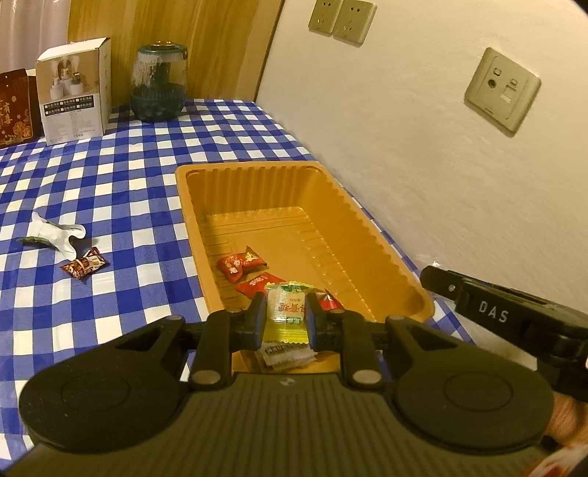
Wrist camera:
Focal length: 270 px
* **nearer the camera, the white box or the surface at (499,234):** The surface at (499,234).
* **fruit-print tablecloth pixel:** Not in view.
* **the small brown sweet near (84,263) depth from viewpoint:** 9.3in.
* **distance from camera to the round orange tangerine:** No round orange tangerine in this image.
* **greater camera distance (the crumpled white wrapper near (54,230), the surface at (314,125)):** The surface at (314,125).
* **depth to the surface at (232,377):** 2.4in.
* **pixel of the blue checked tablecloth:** (110,184)
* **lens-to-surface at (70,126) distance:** 14.7in.
